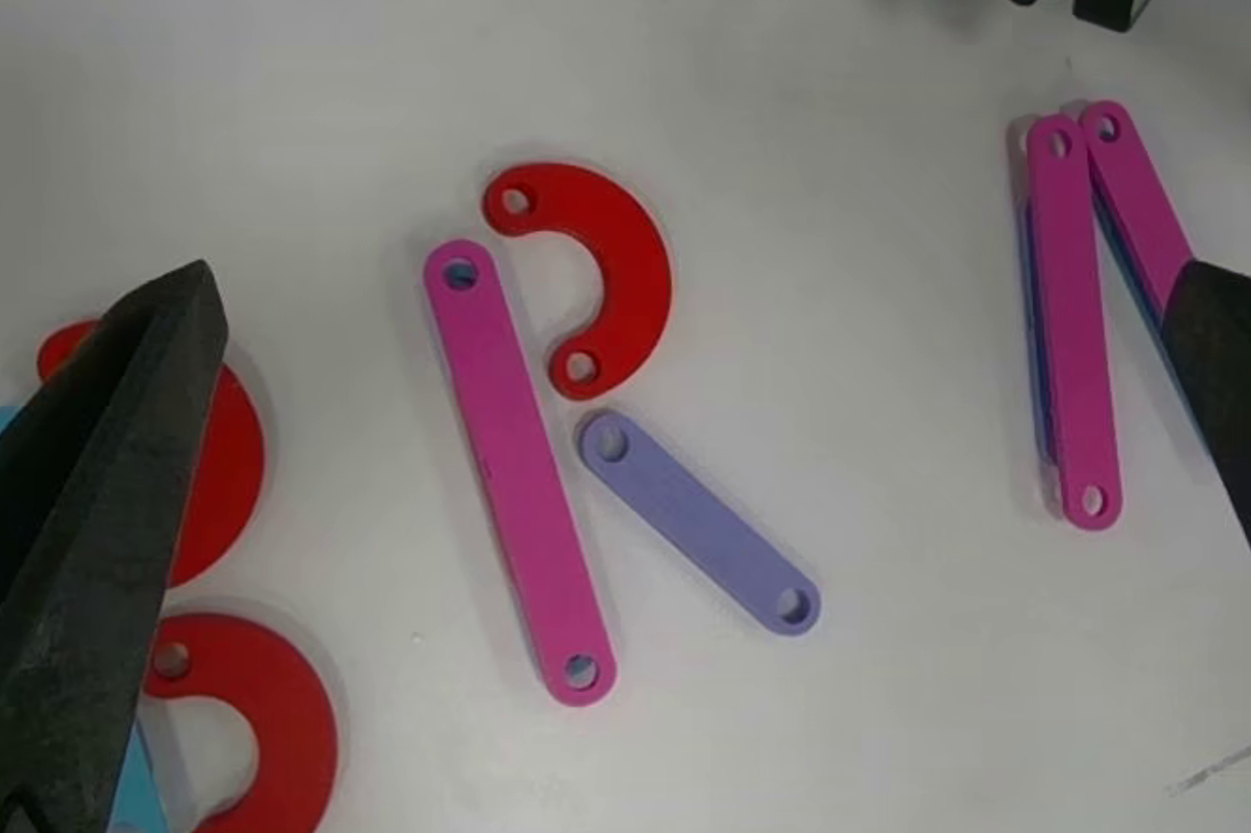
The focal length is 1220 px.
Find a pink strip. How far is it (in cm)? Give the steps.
Location: (465, 288)
Opposite edges: (451, 241), (585, 703)
Apparent size = √((585 − 451)² + (703 − 241)²) = 481 px
Physical size ≈ 13.2 cm
Distance from the camera = focal length × physical size ÷ apparent size = 1220 × 13.2 ÷ 481 = 33.5 cm
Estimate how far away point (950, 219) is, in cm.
38.3
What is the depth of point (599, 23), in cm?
36.2
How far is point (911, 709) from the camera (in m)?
0.362
